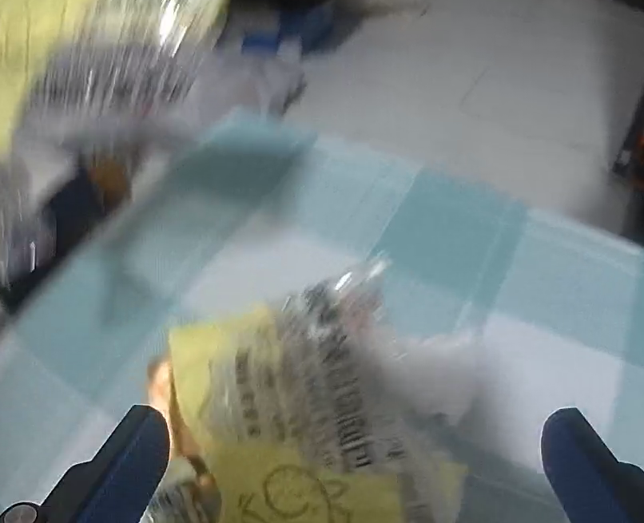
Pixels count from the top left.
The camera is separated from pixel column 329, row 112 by one hundred seven centimetres.
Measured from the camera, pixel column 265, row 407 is sixteen centimetres away.
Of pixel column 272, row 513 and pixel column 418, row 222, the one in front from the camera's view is pixel column 272, row 513.
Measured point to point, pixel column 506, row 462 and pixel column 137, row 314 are nineteen centimetres apart.
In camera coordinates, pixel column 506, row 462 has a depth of eighteen centimetres.
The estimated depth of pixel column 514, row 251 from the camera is twenty-five centimetres.
